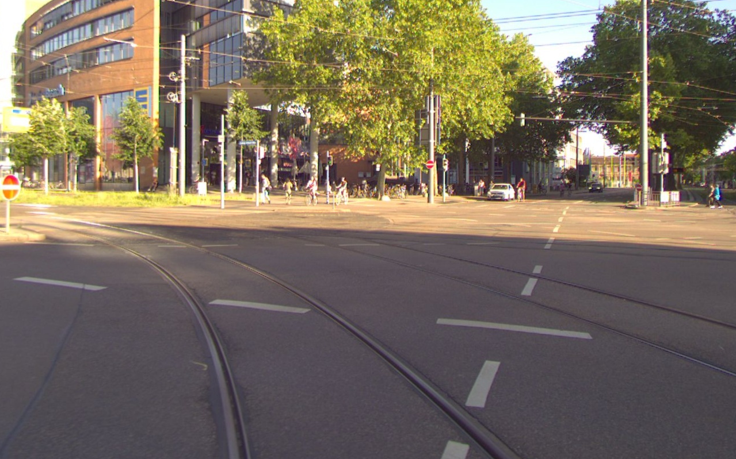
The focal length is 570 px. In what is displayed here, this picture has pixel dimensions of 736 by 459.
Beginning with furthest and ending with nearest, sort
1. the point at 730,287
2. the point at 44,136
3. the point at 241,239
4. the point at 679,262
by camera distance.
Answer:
the point at 44,136 → the point at 241,239 → the point at 679,262 → the point at 730,287

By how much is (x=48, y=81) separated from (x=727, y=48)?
253 feet

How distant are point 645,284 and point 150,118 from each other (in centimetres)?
5481

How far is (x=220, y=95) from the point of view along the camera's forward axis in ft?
199

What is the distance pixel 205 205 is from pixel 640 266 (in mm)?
20717

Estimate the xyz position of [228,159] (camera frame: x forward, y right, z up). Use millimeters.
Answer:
(51203, -12875, 6092)

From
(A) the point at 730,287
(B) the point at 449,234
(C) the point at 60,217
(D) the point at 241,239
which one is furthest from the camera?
(C) the point at 60,217

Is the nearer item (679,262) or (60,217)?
(679,262)

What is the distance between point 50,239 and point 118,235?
1896mm

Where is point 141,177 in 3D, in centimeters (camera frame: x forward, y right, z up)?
(5675, -2328, 506)

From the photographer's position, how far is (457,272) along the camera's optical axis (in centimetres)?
961

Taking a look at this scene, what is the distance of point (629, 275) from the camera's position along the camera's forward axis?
9539 mm

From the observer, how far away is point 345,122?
41728mm

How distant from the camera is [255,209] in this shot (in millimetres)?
25420

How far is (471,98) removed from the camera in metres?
48.1

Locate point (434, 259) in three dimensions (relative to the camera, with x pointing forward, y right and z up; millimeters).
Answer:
(10717, 1203, -526)

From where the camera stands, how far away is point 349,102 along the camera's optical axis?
142ft

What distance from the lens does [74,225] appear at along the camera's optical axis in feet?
52.2

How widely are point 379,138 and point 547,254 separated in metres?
31.3

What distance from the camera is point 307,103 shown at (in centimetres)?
4200

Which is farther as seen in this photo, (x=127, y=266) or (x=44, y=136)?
(x=44, y=136)

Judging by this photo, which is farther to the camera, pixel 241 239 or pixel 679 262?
pixel 241 239

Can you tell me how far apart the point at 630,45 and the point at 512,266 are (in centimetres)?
5048
